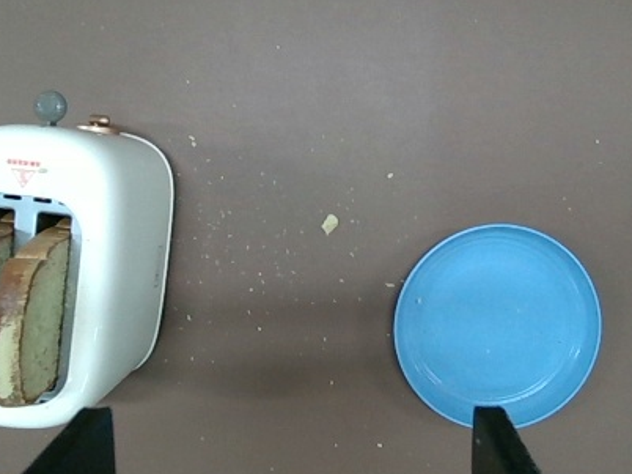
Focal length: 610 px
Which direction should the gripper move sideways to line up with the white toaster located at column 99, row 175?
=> Left
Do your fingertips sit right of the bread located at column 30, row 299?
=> Yes
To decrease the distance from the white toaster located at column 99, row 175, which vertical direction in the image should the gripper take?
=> Up
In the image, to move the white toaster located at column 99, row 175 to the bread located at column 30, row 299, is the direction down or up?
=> Down
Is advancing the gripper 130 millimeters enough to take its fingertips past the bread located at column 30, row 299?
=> No
